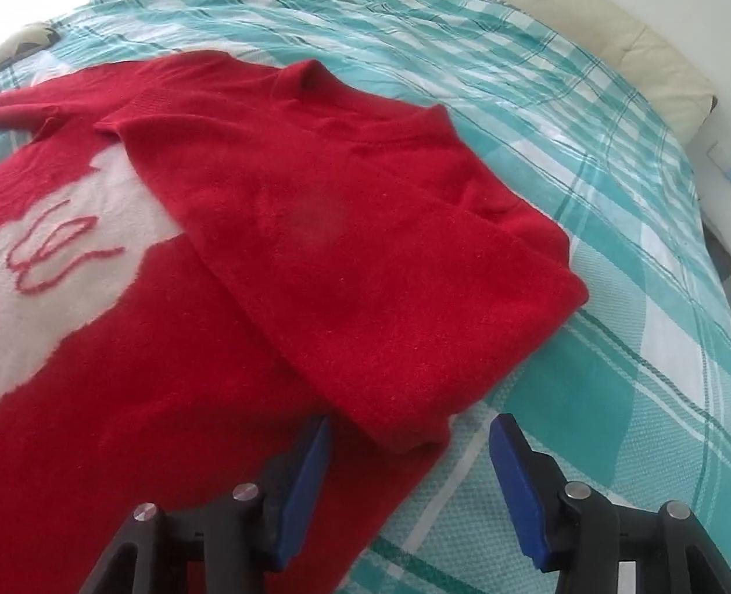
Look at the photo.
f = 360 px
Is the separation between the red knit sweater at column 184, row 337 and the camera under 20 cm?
Yes.

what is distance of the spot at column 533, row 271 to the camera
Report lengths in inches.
6.7 in.

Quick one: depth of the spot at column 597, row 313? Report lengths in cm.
19.0 cm.

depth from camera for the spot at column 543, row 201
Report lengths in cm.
25.7 cm.

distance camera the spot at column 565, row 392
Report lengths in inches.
6.0 in.

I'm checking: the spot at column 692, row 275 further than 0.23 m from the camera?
Yes.

